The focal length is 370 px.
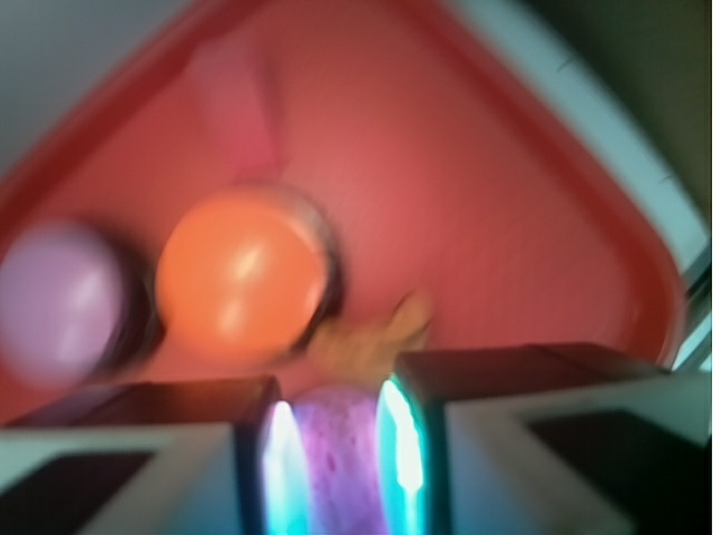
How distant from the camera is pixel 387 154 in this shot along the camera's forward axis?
19.1 cm

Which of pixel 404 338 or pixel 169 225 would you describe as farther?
pixel 169 225

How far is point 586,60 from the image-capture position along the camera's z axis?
188 mm

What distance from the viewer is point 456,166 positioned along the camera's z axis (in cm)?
18.9

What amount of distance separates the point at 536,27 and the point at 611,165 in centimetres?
8.8

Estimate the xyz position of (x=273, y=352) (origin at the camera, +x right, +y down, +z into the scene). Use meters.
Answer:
(-0.028, 0.035, 0.159)

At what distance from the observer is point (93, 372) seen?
0.554ft

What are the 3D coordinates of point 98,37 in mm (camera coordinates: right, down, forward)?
(-137, -135, 193)

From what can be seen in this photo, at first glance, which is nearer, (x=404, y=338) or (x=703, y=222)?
(x=404, y=338)

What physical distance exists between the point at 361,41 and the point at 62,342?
214 mm

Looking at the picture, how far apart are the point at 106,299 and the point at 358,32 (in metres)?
0.188

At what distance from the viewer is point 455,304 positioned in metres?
0.186

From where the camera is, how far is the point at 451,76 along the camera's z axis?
0.628 ft

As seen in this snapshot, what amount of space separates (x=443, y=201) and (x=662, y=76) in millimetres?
123

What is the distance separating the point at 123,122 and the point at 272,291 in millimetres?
137

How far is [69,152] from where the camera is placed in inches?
7.68

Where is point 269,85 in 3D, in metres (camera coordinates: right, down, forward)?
(-0.038, -0.102, 0.196)

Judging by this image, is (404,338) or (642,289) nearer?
(404,338)

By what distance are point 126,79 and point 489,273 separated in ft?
0.727

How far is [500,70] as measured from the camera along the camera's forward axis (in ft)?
0.583

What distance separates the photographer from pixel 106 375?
6.96 inches
